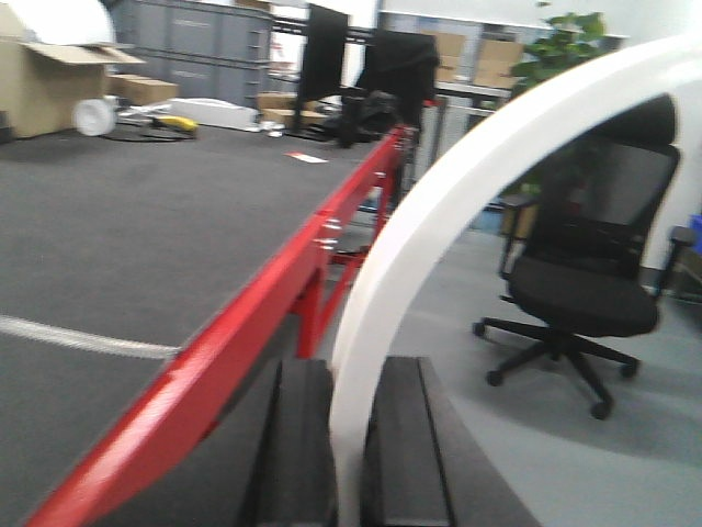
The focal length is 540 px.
range the white arched PVC pipe located at (461, 176) to the point at (630, 315) = 6 feet.
measured distance the point at (34, 124) to the point at (313, 152) = 3 feet.
Distance (the point at (97, 177), the point at (642, 231)) = 6 feet.
